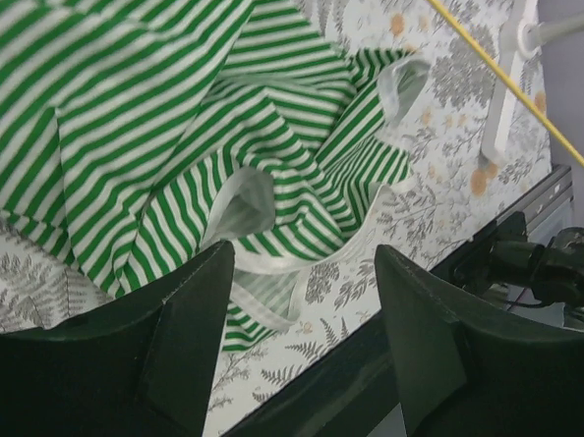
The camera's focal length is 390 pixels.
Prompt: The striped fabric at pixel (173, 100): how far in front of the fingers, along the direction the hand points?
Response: Only counting the approach direction, the striped fabric is forward of the fingertip plane by 0.099 metres.

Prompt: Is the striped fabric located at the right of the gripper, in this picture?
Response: no

